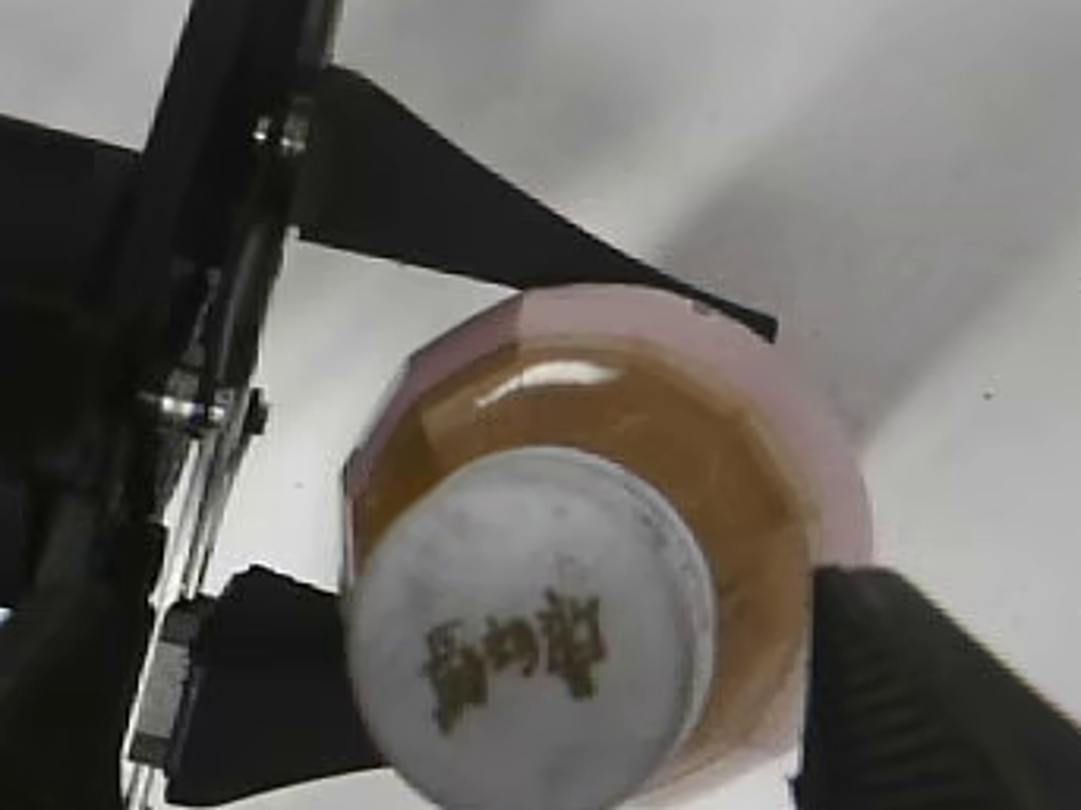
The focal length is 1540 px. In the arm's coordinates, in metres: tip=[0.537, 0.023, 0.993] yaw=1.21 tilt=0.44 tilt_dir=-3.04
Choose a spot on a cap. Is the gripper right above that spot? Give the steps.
Cap: pixel (531, 641)
Spot straight below the gripper: (485, 666)
Error right in the image: about 0.003 m
Error up in the image: about 0.002 m
Image right, in the arm's axes = (cos(yaw), sin(yaw)) = (cos(1.21), sin(1.21)) = (0.353, 0.936)
Image up, in the arm's axes = (-sin(yaw), cos(yaw)) = (-0.936, 0.353)
Move = error right * image right + error up * image up = 0.003 * (0.353, 0.936) + 0.002 * (-0.936, 0.353) = (-0.001, 0.004) m
Goal = tip + move = (0.537, 0.023) + (-0.001, 0.004) = (0.536, 0.027) m
Distance to move = sqrt((-0.001)^2 + 0.004^2) = 0.004 m
Lined up (within 0.02 m)? 0.004 < 0.02, so yes
